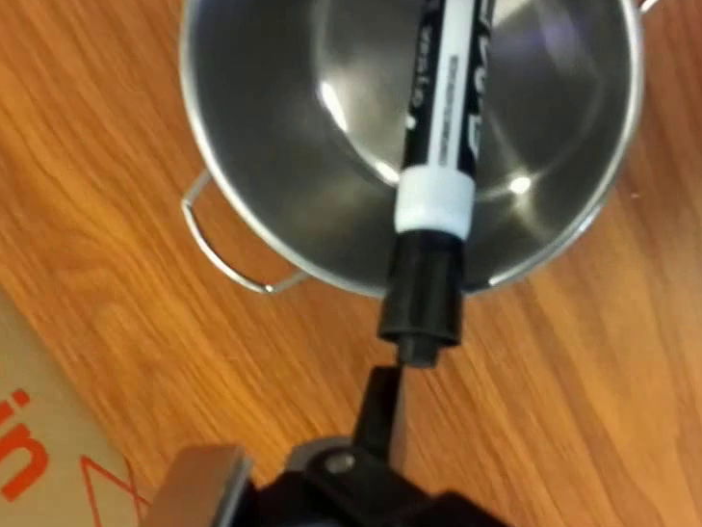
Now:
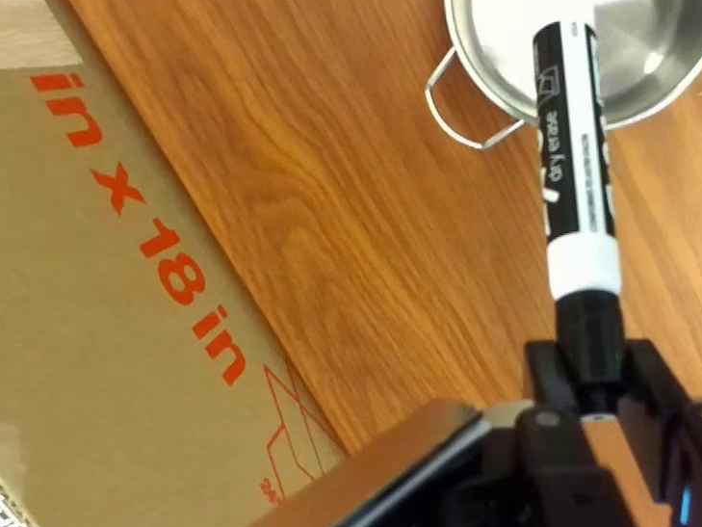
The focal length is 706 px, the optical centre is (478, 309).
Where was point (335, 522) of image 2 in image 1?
on the gripper
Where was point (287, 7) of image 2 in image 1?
[67, 24]
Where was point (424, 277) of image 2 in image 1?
[270, 379]
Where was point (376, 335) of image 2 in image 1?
[217, 435]
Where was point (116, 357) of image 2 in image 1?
out of view
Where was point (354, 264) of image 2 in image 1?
[184, 353]
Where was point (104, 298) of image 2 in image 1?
out of view
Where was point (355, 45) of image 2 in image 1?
[161, 84]
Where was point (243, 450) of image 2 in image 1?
out of view
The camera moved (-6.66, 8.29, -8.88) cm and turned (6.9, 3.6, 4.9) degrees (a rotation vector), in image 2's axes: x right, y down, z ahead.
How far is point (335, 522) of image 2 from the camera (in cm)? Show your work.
In image 1: it moves with the camera, so can't triangulate
Depth ≈ 9.8 cm
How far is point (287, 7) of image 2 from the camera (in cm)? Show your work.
In image 1: (67, 24)
Lens distortion: small
With the camera's turn undone = (67, 24) rotated by (-6.9, -3.6, -4.9) degrees = (3, 147)
Parallax in x = 3 - 287 = -284 px
Pixels from centre = 3 - 478 = -475 px
Depth = (focal length · move right - pixels from centre · move ahead) / parallax = (706 · (-6.66) - (-475) · (-8.88)) / (-284) = (-4701.96 - 4218) / (-284) = -8919.96 / (-284) = 31.4 cm
